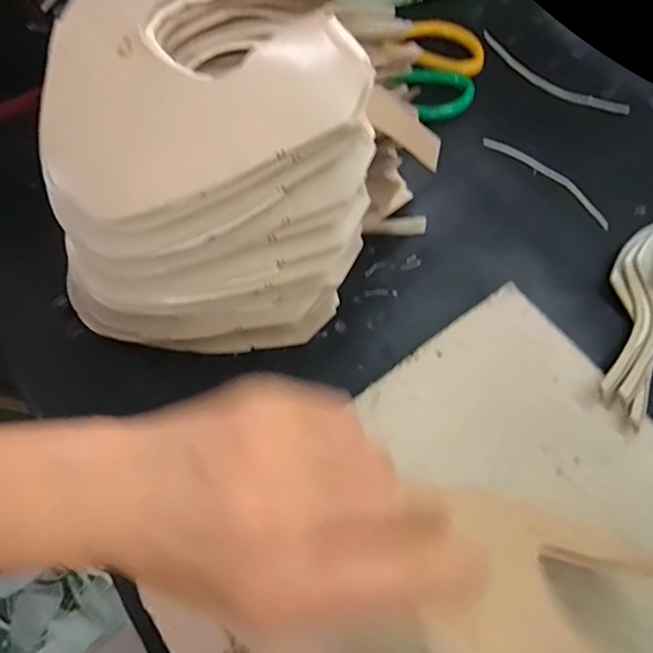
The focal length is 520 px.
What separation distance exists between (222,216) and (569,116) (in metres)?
0.33

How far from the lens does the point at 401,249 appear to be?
396 mm

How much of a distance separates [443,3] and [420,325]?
338 millimetres

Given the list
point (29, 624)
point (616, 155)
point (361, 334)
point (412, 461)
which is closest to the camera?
point (412, 461)

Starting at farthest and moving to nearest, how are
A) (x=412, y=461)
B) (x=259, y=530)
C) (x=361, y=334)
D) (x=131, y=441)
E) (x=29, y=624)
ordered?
(x=29, y=624) → (x=361, y=334) → (x=412, y=461) → (x=131, y=441) → (x=259, y=530)

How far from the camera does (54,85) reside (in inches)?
11.09

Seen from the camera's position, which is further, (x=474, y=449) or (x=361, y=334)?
(x=361, y=334)

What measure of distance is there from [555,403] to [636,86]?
0.30m

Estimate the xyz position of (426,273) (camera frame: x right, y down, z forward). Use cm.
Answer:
(7.4, -4.0, 38.7)

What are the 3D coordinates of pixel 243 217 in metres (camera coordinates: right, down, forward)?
(-0.043, -0.057, 0.269)

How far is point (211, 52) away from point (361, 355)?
0.695 feet

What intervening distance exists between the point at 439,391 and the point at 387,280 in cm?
9.8

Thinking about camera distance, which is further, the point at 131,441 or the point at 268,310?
the point at 268,310

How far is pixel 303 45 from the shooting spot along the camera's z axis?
26.0cm

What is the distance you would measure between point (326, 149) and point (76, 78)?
0.14 meters

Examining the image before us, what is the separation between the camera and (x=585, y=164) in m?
0.42

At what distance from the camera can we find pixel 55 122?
0.930 ft

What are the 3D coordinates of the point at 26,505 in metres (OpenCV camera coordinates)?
(-0.105, 0.063, 0.182)

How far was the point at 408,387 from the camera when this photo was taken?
32.8cm

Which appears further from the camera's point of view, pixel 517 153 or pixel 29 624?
pixel 29 624

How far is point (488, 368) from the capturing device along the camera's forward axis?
33.3cm

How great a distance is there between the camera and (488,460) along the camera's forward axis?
12.14 inches

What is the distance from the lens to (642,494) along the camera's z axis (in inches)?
11.37
